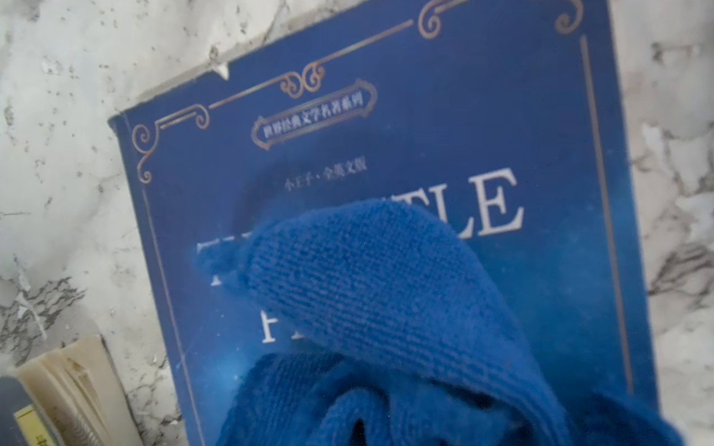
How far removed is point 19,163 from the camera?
6.94 inches

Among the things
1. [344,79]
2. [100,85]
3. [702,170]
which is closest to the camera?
[702,170]

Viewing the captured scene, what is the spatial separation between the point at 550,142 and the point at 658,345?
53 millimetres

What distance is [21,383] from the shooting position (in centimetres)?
15.1

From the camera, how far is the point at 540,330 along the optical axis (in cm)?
8.6

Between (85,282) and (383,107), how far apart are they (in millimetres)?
141

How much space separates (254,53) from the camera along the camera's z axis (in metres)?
0.123

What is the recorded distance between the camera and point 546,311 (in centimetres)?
8.6

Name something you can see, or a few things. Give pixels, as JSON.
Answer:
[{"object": "crumpled blue cloth", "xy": [384, 289]}]

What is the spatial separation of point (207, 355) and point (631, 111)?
144 millimetres

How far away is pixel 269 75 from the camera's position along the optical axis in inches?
4.72

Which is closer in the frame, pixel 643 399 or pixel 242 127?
pixel 643 399

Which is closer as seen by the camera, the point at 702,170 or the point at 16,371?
the point at 702,170

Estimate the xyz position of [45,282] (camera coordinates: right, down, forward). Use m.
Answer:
(-0.131, 0.025, 0.174)

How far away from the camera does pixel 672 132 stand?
0.080 m

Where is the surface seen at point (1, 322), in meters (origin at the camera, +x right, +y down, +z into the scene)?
(-0.162, 0.044, 0.189)

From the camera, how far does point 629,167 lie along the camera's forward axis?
82mm

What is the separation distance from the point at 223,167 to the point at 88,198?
70mm
